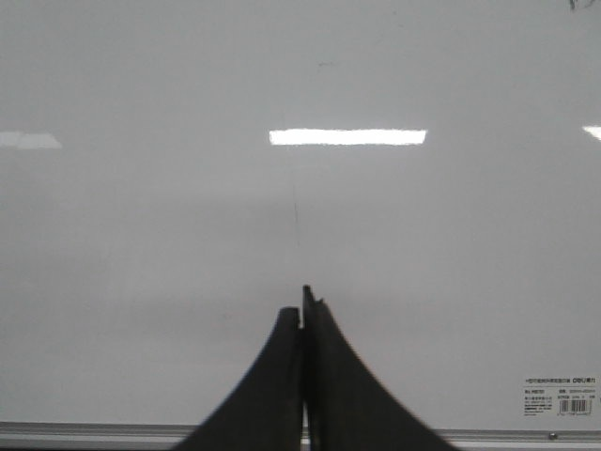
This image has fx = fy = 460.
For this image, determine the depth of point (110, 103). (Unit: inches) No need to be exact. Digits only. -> 12
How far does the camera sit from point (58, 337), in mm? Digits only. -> 325
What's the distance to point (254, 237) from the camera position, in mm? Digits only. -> 311
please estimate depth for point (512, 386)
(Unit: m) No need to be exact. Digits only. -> 0.32
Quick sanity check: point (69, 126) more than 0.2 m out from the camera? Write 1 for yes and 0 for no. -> 1
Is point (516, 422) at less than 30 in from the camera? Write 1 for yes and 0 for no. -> 1
